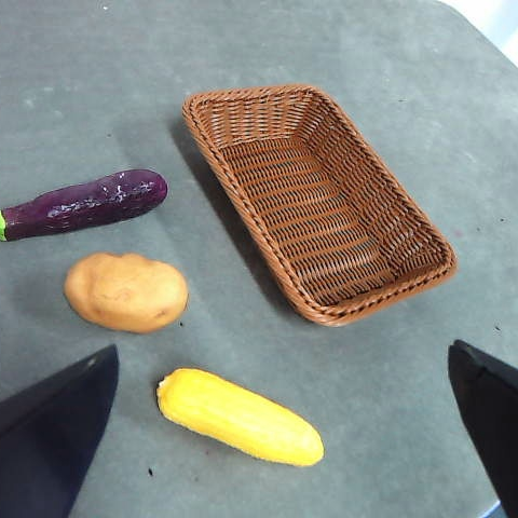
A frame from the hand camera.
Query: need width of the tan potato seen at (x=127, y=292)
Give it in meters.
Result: About 0.061 m, judging by the image.
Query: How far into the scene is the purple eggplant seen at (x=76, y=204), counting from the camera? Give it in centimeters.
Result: 43.5 cm from the camera.
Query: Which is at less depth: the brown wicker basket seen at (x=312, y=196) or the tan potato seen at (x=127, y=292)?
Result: Pretty sure it's the tan potato.
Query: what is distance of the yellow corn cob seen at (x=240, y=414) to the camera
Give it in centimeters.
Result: Looks like 36.5 cm.
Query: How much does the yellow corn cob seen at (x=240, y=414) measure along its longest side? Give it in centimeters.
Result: Roughly 13.8 cm at its longest.
